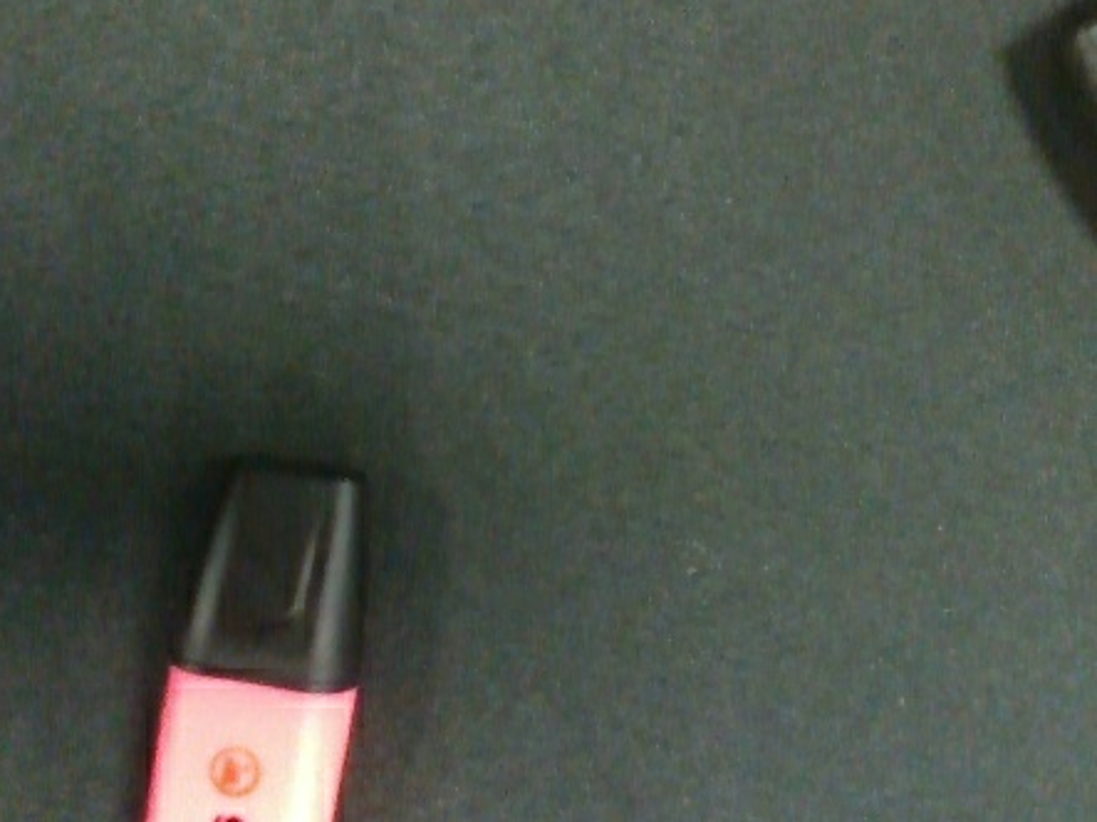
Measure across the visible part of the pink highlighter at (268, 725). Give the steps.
True size ≈ 2.7 cm
Opposite edges: (159, 707), (349, 740)
Size in pixels = √((349 - 159)² + (740 - 707)²) = 193 px
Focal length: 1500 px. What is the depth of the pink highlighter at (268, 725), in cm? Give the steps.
Depth = focal length · true size / size in pixels = 1500 · 2.7 / 193 = 21.0 cm
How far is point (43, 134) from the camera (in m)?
0.229
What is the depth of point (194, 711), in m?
0.214
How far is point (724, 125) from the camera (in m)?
0.227
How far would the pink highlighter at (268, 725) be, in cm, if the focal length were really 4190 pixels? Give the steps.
Depth = focal length · true size / size in pixels = 4190 · 2.7 / 193 = 58.6 cm
